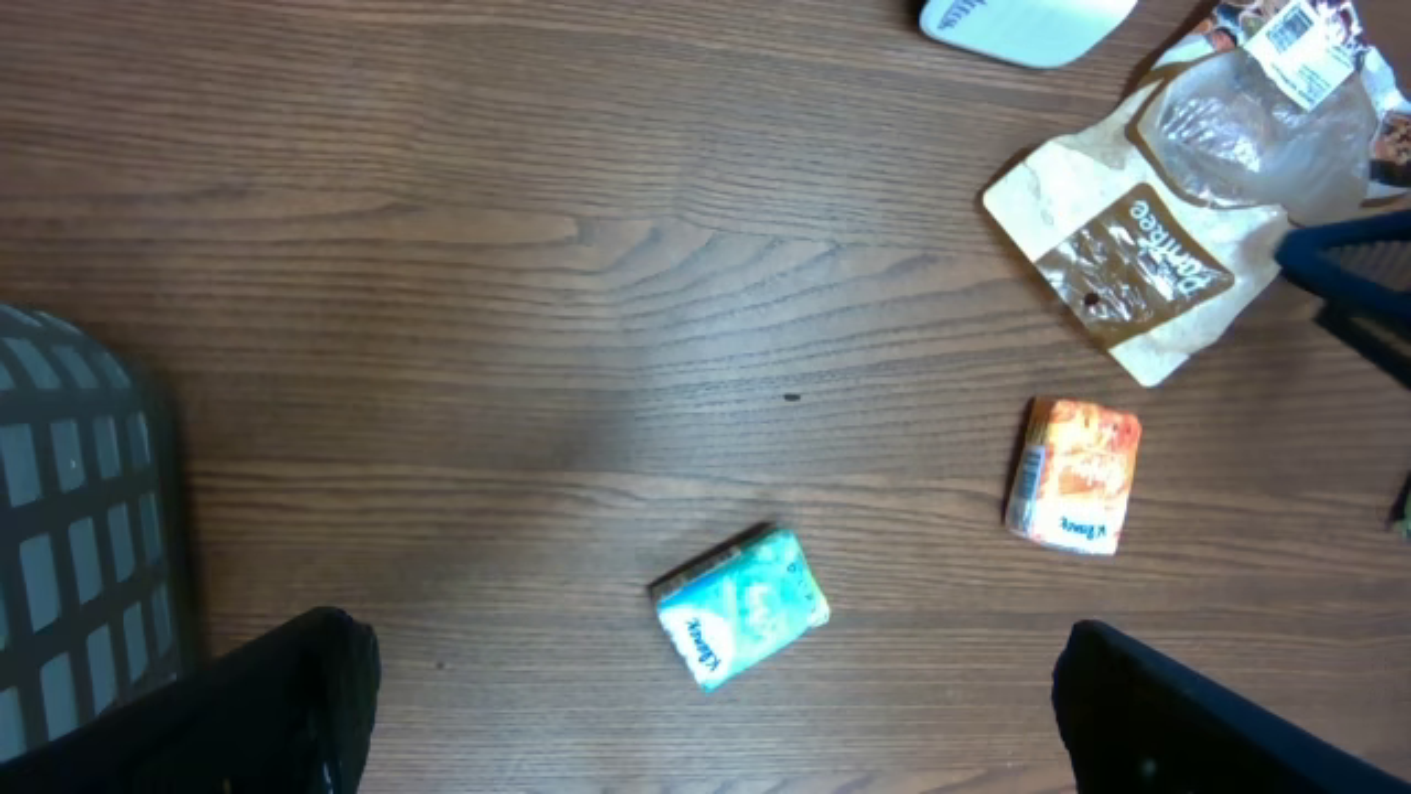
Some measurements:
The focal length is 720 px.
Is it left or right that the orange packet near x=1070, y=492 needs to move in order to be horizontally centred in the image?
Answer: left
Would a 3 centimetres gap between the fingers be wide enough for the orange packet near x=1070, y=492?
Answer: No
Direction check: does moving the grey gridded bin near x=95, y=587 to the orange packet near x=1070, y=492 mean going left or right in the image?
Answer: right
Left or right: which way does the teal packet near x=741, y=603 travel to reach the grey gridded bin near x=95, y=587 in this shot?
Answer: left
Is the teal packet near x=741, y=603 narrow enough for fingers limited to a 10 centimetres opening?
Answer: Yes
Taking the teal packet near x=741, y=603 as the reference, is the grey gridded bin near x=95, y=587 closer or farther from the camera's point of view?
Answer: closer
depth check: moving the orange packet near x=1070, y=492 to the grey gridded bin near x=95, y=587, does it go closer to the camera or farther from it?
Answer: closer
